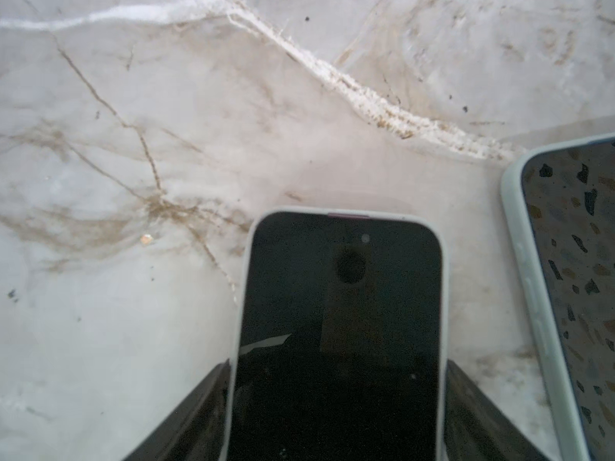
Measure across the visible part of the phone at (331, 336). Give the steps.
True span ≈ 6.8 cm
Edges: (239, 334), (443, 340)
Span in pixels = √((443 − 239)² + (340 − 334)²) = 204 px
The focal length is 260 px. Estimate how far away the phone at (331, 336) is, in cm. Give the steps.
Depth = focal length × true span ÷ span in pixels = 260 × 6.8 ÷ 204 = 8.7 cm
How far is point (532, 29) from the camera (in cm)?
11.5
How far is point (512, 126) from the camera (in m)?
0.109
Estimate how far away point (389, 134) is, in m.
0.112
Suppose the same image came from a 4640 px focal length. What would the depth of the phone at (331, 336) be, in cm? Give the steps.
Depth = focal length × true span ÷ span in pixels = 4640 × 6.8 ÷ 204 = 154.7 cm
